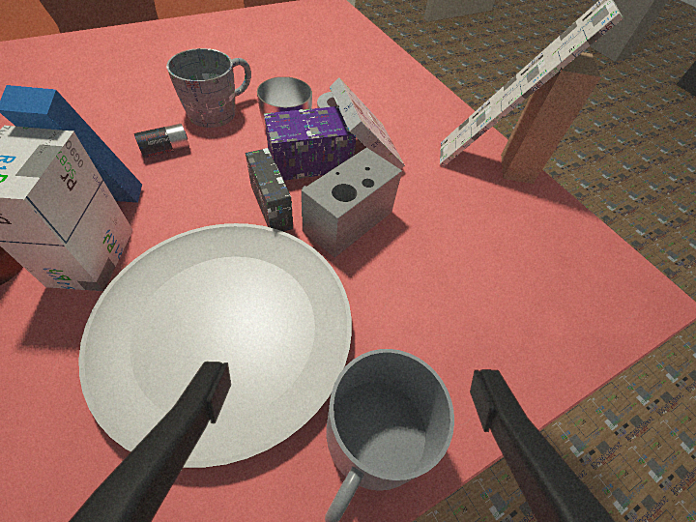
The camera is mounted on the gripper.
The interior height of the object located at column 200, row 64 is 73 millimetres.
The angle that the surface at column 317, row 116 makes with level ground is 0°.
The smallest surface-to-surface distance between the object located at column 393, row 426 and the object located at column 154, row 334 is 5 millimetres.
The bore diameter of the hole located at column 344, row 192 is 28 millimetres.
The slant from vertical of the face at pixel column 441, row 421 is 0°.
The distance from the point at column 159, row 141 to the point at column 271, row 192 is 200 millimetres.
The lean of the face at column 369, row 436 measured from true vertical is 90°.
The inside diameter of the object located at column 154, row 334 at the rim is 241 millimetres.
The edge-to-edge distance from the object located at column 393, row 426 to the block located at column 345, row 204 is 148 millimetres.
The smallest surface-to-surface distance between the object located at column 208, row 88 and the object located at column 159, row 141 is 29 millimetres.
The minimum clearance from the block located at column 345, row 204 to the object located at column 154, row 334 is 19 millimetres.
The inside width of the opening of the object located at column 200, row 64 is 82 millimetres.
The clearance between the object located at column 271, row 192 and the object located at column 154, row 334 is 4 millimetres.
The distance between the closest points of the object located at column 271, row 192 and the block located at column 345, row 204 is 11 millimetres.
